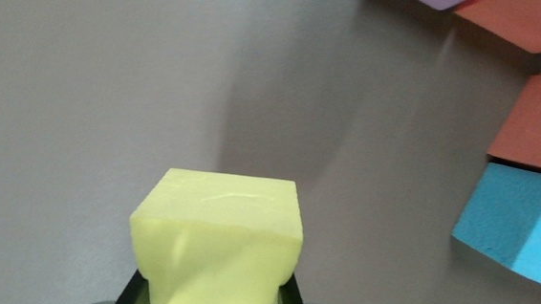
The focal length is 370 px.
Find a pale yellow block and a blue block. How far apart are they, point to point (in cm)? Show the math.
Pale yellow block: at (217, 236), depth ≈ 13.0 cm
Blue block: at (499, 224), depth ≈ 23.0 cm
Difference in the image plane ≈ 17.2 cm
Depth difference = 23.0 − 13.0 = 10.0 cm
Total distance = √(difference in the image plane² + depth difference²) = √(17.2² + 10.0²) = 19.9 cm
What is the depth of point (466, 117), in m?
0.255
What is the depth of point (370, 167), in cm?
26.0
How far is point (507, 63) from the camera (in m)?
0.249
